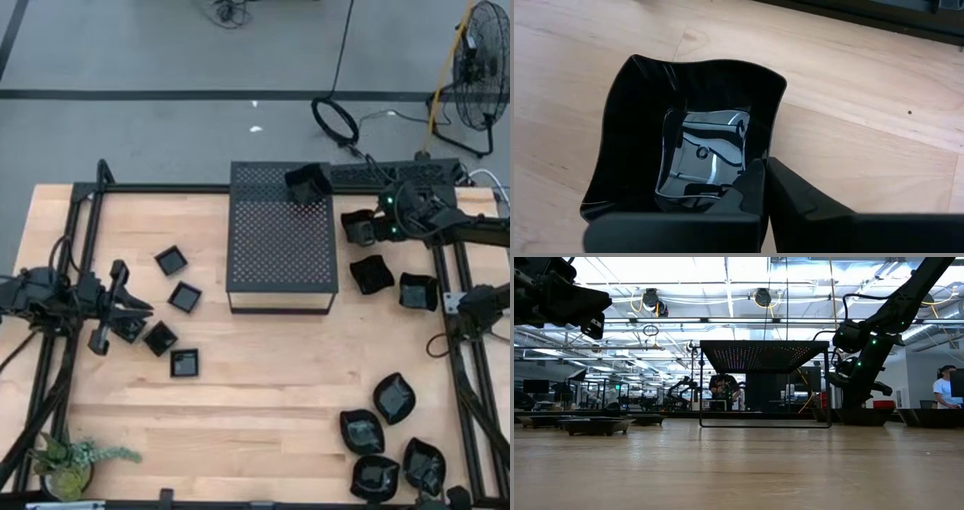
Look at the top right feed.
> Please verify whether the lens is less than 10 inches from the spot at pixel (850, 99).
Yes
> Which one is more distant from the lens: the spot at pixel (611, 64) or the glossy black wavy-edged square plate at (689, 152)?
The spot at pixel (611, 64)
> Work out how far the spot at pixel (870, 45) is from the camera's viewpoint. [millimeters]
About 145 millimeters
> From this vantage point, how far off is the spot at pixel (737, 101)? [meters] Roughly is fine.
About 0.14 meters
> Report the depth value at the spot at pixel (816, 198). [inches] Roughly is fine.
About 3 inches
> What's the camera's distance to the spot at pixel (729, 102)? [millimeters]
About 142 millimeters
